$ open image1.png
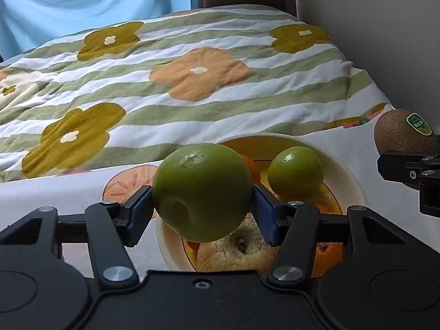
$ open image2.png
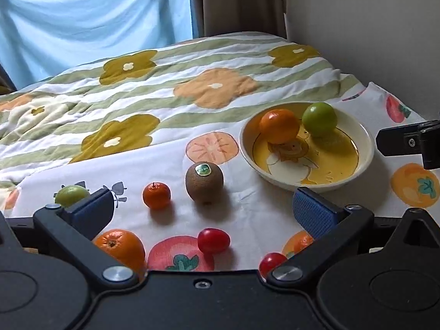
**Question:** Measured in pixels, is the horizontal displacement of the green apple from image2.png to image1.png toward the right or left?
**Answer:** Left

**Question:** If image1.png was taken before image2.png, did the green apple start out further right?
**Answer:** No

